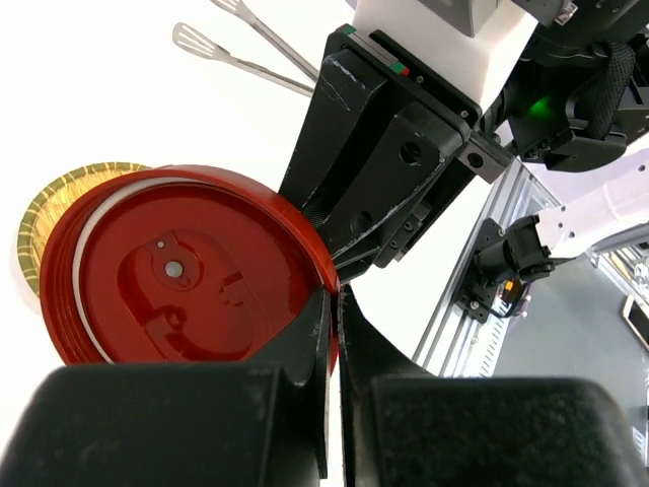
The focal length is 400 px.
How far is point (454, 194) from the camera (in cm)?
16.8
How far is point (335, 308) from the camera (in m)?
0.132
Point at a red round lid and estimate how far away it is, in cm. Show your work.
Position in the image: (176, 263)
Endpoints: (42, 266), (332, 261)
Apparent size = sqrt((332 - 42)^2 + (266 - 261)^2) = 290 px
True size ≈ 11.4 cm
Depth = focal length * true size / apparent size = 400 * 11.4 / 290 = 15.7 cm
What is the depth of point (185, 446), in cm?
3.1
